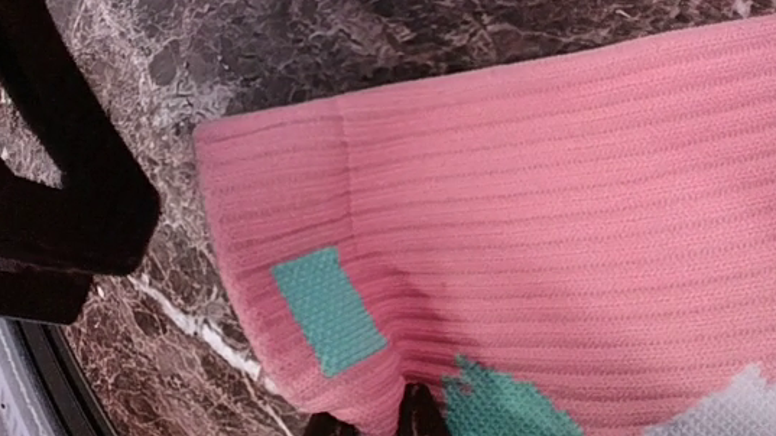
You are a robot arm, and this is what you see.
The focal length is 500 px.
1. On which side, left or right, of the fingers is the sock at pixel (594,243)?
Right.
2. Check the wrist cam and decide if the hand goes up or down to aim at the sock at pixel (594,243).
Up.
